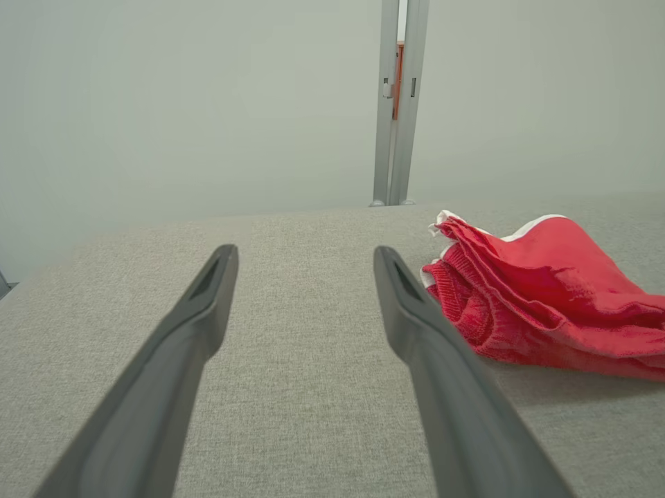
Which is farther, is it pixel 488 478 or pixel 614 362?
pixel 614 362

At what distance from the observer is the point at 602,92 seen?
0.722 m

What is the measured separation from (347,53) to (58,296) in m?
0.611

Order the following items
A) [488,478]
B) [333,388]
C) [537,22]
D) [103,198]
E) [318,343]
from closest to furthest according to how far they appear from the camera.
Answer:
1. [488,478]
2. [333,388]
3. [318,343]
4. [537,22]
5. [103,198]

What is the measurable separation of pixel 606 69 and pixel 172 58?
85.3 cm

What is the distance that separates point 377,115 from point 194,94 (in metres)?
0.373

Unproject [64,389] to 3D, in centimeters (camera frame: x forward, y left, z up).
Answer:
(22.5, 19.5, -10.3)

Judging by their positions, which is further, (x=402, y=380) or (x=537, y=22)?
(x=537, y=22)

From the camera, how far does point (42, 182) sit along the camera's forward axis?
67.4 centimetres

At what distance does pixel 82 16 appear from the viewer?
53.5 centimetres

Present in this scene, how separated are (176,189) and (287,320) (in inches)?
22.79

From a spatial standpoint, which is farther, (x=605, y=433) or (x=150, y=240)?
(x=150, y=240)

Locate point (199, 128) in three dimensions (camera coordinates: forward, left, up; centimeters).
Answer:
(66.6, 27.5, 24.9)

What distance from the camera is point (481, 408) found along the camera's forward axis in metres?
0.066

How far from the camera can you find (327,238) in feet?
1.291

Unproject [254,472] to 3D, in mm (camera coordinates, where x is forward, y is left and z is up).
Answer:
(188, 44, -126)

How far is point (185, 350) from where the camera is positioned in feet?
0.221

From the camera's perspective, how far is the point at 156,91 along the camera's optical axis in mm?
619

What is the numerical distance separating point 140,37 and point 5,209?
1.727 feet

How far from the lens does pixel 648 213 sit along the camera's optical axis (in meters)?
0.456

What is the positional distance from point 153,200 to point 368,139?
50.0cm

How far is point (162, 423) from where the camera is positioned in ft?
0.185

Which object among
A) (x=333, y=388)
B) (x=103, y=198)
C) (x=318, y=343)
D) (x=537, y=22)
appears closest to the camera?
(x=333, y=388)
